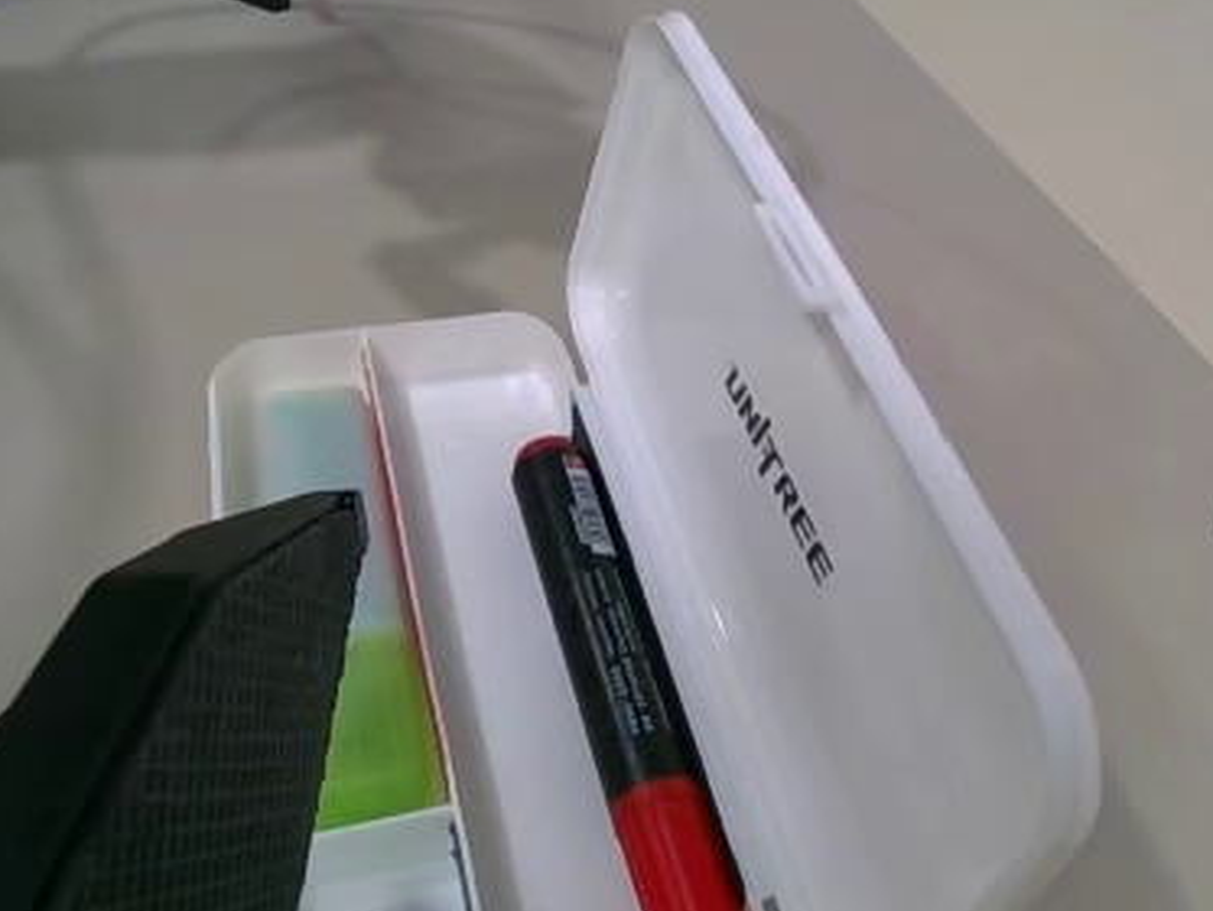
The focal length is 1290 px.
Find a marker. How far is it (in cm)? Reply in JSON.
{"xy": [668, 831], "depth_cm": 22.5}
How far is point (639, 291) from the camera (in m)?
0.280
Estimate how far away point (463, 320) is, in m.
0.321
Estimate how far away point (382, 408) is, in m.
0.312
